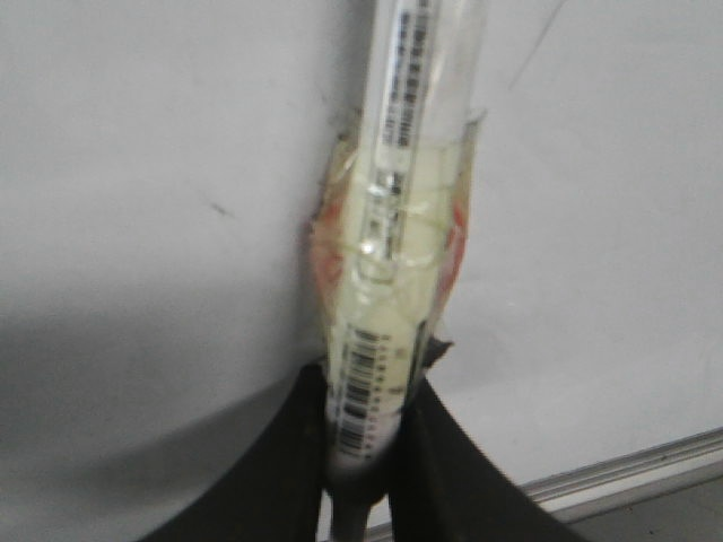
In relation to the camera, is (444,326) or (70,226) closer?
(70,226)

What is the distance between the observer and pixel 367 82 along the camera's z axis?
0.259 ft

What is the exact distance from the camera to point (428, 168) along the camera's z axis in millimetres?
78

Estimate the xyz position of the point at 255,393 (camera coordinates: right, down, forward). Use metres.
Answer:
(-0.023, 0.031, 0.121)

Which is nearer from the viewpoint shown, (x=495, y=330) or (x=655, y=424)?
(x=495, y=330)

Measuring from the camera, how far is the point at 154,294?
0.103 meters

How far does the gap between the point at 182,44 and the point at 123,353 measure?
0.193 feet

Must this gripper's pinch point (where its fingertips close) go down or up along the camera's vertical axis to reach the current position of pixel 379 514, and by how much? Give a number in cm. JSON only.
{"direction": "down", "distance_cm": 4.1}

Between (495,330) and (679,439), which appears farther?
(679,439)

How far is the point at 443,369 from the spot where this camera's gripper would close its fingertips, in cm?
2.6

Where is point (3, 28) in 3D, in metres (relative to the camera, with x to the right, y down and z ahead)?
(-0.050, -0.030, 0.078)

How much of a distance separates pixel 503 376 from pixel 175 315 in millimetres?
81

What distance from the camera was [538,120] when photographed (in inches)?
4.18

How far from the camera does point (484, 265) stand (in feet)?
0.395

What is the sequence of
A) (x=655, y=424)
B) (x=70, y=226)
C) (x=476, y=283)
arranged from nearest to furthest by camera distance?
(x=70, y=226), (x=476, y=283), (x=655, y=424)

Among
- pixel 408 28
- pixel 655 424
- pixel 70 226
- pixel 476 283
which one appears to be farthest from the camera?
pixel 655 424

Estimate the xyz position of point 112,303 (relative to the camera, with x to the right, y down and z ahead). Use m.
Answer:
(-0.045, 0.010, 0.102)

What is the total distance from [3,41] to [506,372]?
0.121 meters

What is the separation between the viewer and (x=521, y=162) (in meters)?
0.110

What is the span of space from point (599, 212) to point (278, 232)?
6.9cm

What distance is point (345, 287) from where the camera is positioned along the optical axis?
0.290 feet

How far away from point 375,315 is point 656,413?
0.399 feet

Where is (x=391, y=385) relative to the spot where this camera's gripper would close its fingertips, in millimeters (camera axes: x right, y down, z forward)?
(5, -11, -26)

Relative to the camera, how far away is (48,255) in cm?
9.5

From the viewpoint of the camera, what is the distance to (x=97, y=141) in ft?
0.288

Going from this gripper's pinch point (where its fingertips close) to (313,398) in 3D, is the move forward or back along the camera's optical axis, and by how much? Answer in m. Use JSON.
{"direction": "back", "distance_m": 0.020}

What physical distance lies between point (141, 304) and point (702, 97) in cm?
11.7
